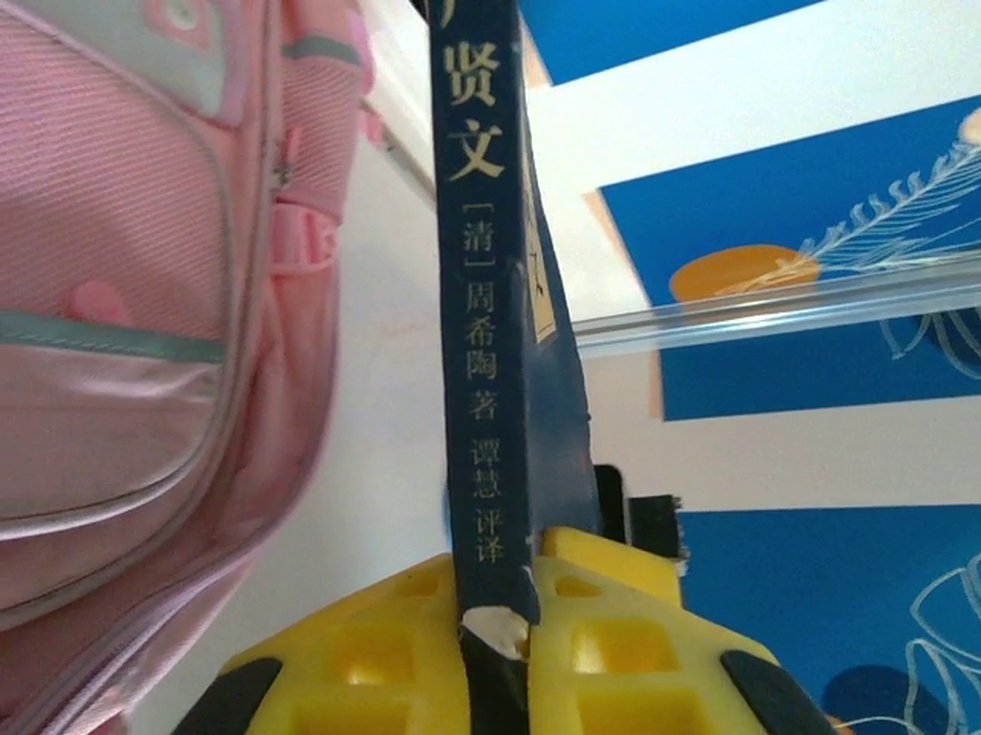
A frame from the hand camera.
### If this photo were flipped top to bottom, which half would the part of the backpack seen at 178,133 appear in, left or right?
left

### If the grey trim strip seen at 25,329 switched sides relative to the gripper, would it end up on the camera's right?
yes

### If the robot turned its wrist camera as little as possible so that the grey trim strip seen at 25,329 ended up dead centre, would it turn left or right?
left

